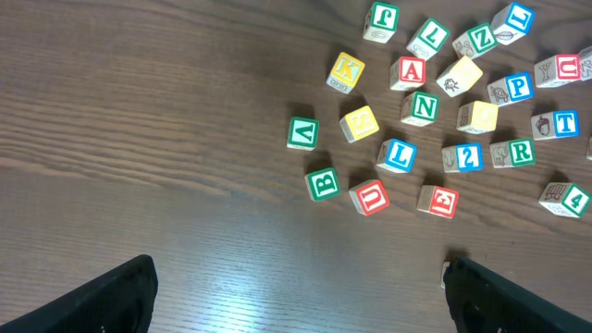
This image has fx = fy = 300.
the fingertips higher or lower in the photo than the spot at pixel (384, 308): higher
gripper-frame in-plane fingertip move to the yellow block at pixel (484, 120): right 21.1 cm and down 3.0 cm
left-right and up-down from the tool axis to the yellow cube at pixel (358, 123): right 6.5 cm and down 2.9 cm
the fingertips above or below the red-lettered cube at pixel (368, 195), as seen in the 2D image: below
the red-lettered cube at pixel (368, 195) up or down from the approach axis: down
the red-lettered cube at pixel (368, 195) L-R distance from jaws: right 7.6 cm
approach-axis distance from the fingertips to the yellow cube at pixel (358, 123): 24.3 cm
